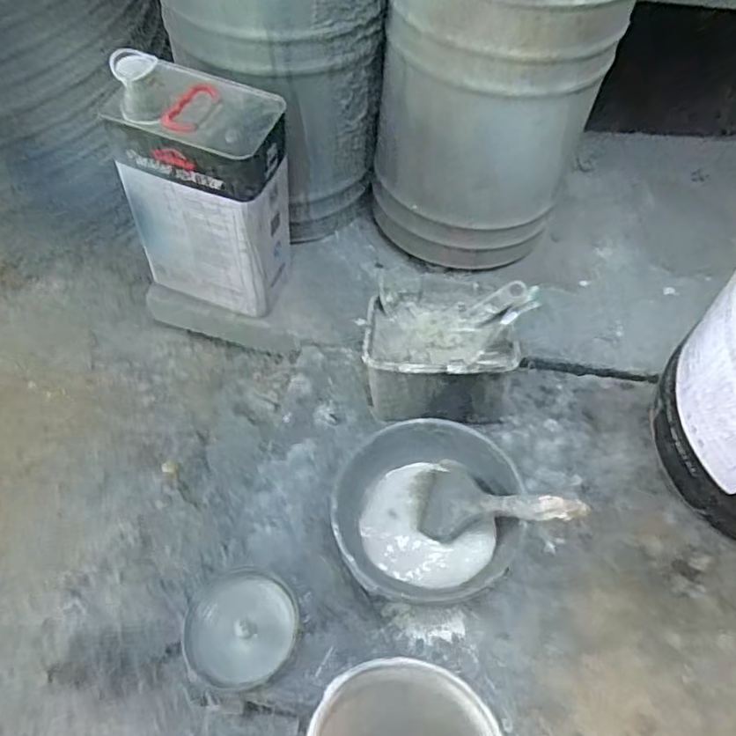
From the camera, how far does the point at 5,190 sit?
0.768m

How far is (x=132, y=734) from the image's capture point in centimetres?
56.8

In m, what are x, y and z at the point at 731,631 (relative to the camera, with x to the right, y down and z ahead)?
(0.320, 0.232, 0.533)

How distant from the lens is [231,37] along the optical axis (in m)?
0.605

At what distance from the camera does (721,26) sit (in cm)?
102.5

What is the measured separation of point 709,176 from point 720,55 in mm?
336

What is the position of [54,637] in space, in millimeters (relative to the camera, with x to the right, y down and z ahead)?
(-316, 272, 610)

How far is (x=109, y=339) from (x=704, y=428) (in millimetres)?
703

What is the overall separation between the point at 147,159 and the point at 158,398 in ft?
1.023

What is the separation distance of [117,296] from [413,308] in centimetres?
43.2

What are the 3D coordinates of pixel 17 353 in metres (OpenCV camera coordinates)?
(-0.466, -0.019, 0.805)

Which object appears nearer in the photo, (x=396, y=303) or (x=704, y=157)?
(x=396, y=303)

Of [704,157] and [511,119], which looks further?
[704,157]

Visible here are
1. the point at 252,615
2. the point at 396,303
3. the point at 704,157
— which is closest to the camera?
the point at 252,615

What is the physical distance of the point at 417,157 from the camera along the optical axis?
71.1cm

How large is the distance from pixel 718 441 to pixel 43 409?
2.451ft

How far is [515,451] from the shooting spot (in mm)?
652

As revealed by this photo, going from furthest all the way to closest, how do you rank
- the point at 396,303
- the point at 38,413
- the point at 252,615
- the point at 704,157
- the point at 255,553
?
1. the point at 704,157
2. the point at 38,413
3. the point at 396,303
4. the point at 255,553
5. the point at 252,615

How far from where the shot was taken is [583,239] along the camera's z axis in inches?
33.39

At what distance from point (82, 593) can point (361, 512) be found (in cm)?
31.4

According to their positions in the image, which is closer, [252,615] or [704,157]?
[252,615]

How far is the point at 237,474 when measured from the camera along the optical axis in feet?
2.365

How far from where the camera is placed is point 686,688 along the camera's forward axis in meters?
0.508
